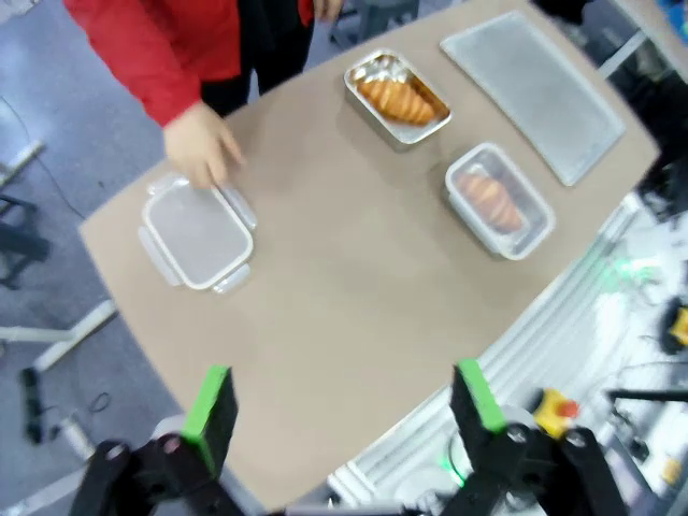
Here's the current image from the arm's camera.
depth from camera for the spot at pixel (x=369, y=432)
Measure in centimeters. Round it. Approximately 57 centimeters.
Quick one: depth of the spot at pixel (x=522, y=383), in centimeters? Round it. About 75 centimeters from the camera.
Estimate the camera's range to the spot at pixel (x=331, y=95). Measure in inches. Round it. 27 inches from the camera.
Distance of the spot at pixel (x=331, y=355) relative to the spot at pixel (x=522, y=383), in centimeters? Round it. Best guess: 45 centimeters.
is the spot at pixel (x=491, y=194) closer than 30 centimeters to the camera No.
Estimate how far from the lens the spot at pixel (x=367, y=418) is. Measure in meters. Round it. Approximately 0.58 meters.
